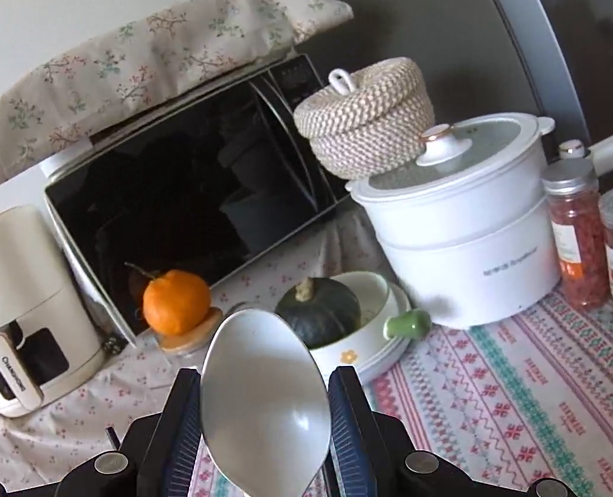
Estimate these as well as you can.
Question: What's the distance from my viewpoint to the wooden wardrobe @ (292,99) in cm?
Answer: not found

Question: Let me know whether the white electric pot @ (461,241) is farther from the camera than 90 cm.
Answer: no

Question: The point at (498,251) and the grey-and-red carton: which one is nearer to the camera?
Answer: no grey-and-red carton visible

Question: Point to a white spoon.
Answer: (266,413)

Question: Could you check if the green squash is closer to the camera than 30 cm?
Answer: no

